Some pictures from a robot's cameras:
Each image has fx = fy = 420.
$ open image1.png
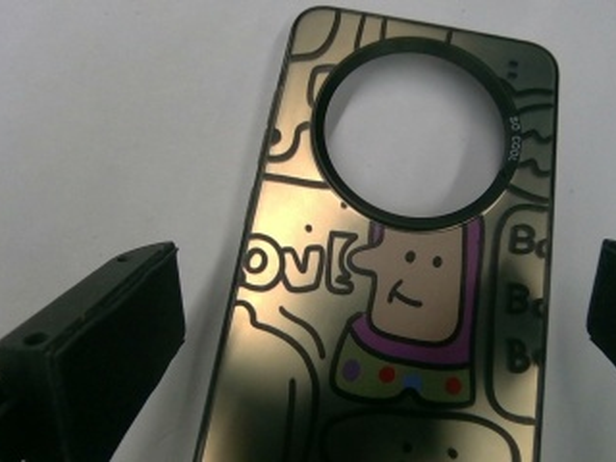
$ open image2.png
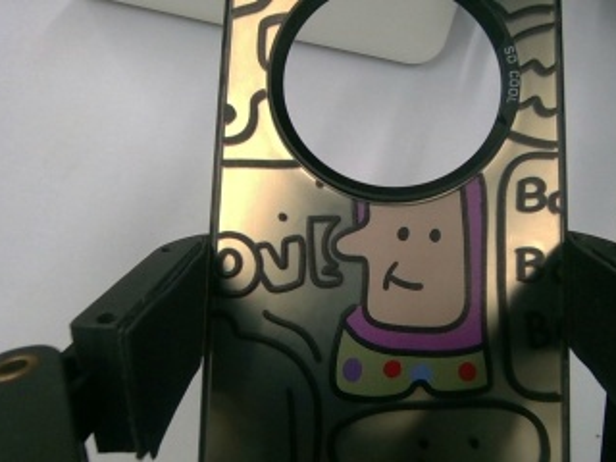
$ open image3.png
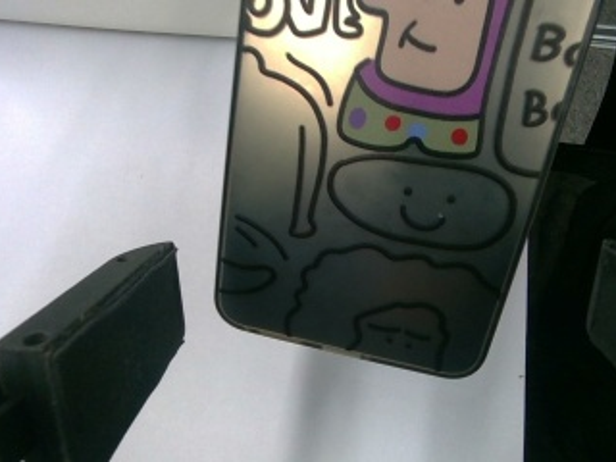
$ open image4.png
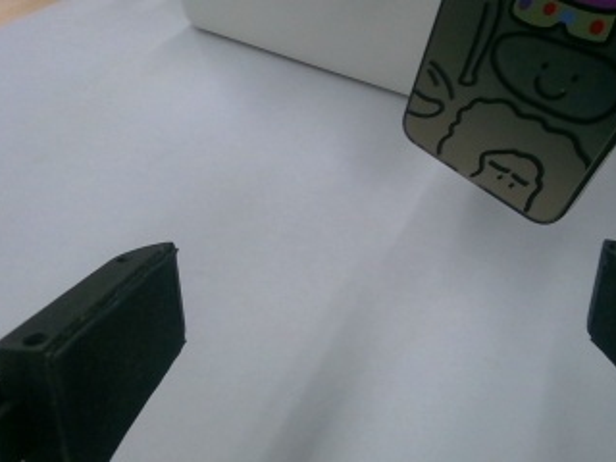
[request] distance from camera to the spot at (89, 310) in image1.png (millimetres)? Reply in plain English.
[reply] From the lens, the spot at (89, 310) in image1.png is about 65 millimeters away.
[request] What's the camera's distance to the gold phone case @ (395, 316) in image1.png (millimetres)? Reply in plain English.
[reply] From the lens, the gold phone case @ (395, 316) in image1.png is about 102 millimeters away.
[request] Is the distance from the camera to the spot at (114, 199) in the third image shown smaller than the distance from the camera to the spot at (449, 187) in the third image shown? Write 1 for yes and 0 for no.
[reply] 0
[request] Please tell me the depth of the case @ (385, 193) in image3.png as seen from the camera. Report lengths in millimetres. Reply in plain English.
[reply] Relative to the camera, the case @ (385, 193) in image3.png sits at a depth of 102 millimeters.
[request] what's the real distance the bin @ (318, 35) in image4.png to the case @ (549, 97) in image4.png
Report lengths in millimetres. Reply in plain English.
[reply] The actual distance between the bin @ (318, 35) in image4.png and the case @ (549, 97) in image4.png is close to 185 millimeters.
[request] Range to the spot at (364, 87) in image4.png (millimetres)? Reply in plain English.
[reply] Judging by eye, the spot at (364, 87) in image4.png is 294 millimeters from the camera.
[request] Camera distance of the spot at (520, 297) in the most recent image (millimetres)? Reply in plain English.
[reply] Looking through the camera, the spot at (520, 297) in the most recent image is about 191 millimeters away.
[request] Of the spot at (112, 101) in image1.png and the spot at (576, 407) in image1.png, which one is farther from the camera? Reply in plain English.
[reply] Comparing how far the spot at (576, 407) in image1.png and the spot at (112, 101) in image1.png are from the camera, the farther is the spot at (112, 101) in image1.png.
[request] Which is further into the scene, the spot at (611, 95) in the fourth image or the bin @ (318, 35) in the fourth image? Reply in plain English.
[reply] Comparing the spot at (611, 95) in the fourth image with the bin @ (318, 35) in the fourth image, the object at greater depth is the bin @ (318, 35) in the fourth image.
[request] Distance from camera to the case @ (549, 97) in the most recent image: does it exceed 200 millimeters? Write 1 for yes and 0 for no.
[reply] 0
